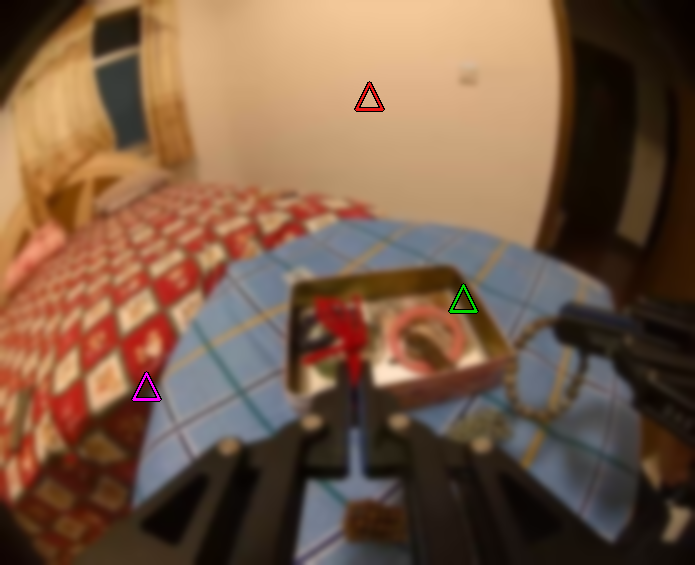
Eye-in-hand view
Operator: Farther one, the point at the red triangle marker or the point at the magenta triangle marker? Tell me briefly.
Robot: The point at the red triangle marker, it's more distant.
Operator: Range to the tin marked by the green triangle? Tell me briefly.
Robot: 295 mm from the camera.
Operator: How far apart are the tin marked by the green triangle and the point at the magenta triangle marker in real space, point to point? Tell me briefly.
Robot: Best guess: 434 mm.
